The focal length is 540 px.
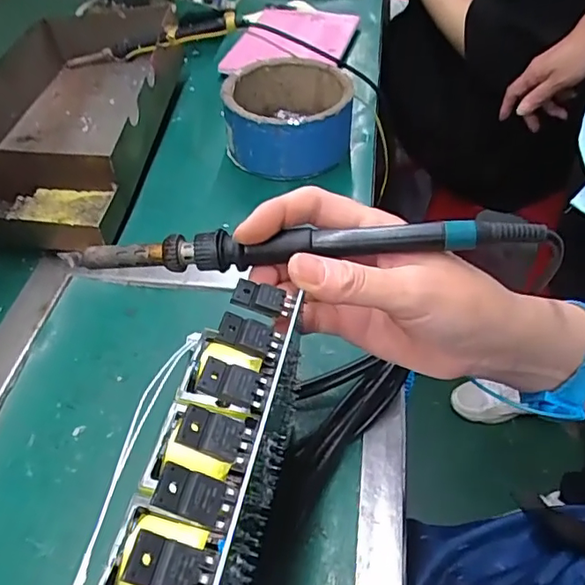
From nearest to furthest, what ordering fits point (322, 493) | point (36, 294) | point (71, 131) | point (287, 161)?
point (322, 493)
point (36, 294)
point (287, 161)
point (71, 131)

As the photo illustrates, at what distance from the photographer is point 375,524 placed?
299 mm

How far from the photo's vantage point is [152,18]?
0.60 m

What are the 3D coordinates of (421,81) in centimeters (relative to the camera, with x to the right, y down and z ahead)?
(22.7, -37.1, 94.5)

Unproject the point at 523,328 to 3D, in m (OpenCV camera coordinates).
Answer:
(0.111, 0.017, 0.258)

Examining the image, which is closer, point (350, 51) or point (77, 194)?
point (77, 194)

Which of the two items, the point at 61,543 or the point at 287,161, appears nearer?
the point at 61,543

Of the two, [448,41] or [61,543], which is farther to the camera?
[448,41]

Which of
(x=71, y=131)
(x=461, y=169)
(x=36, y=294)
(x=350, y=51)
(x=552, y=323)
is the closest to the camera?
(x=552, y=323)

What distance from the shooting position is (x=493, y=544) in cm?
43.7

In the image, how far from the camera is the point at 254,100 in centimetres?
54.6

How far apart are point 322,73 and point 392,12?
833 mm

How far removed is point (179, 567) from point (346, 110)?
419 mm

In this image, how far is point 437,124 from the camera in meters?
1.00

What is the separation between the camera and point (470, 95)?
3.106 feet

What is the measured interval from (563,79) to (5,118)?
0.65 metres

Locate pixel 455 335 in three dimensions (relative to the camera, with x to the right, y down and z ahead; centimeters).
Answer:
(7.6, 2.0, 24.9)

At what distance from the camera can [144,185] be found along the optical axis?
1.633 feet

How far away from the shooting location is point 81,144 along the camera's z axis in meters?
0.54

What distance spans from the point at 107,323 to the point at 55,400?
0.227ft

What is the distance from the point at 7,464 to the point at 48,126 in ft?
1.24

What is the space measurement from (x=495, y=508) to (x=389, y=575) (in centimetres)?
77.8

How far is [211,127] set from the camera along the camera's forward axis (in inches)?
24.30
